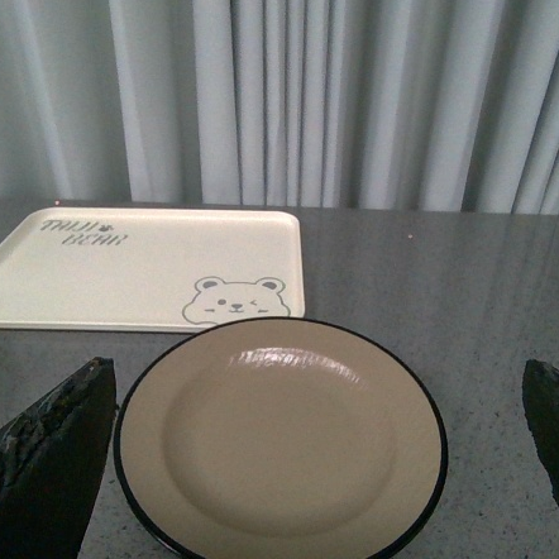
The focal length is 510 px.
Prompt: Along the approach direction, how far is the plate at (276, 438) past the fingertips?
Response: 7.1 in

Prompt: As seen by the hand camera, should the hand move up or down to line up on the plate at (276, 438)?
Response: Down

